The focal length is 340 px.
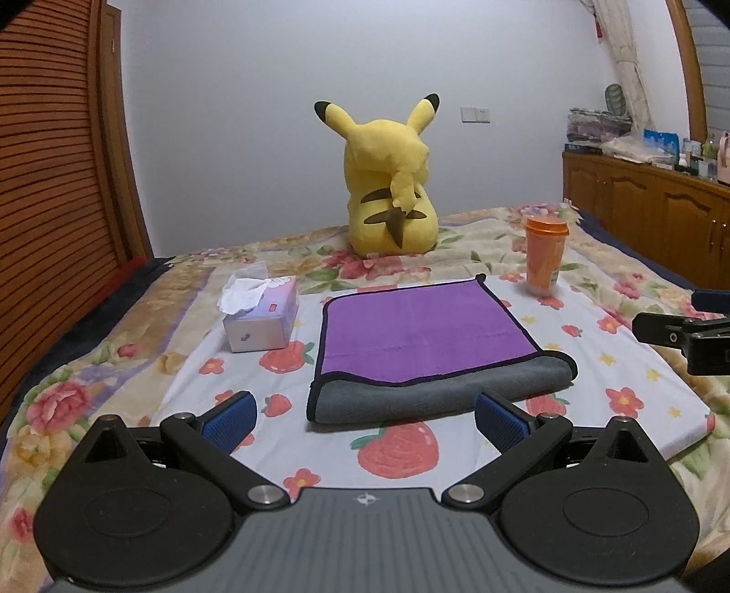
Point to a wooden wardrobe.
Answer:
(55,174)

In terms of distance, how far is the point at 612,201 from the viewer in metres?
1.348

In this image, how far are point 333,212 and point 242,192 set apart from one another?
1.700ft

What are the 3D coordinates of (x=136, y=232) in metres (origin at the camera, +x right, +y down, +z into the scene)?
(-1.312, -0.468, 1.556)

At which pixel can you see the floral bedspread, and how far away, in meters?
[82,388], 0.370 meters

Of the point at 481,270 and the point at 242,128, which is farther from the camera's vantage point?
the point at 242,128

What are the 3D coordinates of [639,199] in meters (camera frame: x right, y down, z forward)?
(1.269, -0.540, 1.138)

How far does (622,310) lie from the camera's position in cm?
50.5

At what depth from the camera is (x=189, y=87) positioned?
1.349 meters

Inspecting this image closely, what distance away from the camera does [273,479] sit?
0.922 ft

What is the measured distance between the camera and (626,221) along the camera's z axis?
127.9 cm

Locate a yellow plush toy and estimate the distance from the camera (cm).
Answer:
(390, 192), 76.5 cm

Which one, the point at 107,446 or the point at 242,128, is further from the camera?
the point at 242,128

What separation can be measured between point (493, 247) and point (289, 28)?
5.192ft

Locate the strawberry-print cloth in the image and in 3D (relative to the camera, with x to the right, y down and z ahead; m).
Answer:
(607,365), at (0.314, 0.066, 0.362)

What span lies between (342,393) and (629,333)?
1.454ft

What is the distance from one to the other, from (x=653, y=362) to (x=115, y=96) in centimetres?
238.8

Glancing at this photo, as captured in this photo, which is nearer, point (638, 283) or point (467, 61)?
point (638, 283)

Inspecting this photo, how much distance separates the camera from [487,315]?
0.507 metres

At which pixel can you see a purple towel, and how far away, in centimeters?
[424,331], 48.5 centimeters

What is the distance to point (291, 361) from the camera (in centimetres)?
45.5

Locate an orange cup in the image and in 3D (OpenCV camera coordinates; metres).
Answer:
(545, 256), at (0.303, -0.100, 0.517)

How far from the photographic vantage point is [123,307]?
2.095 ft
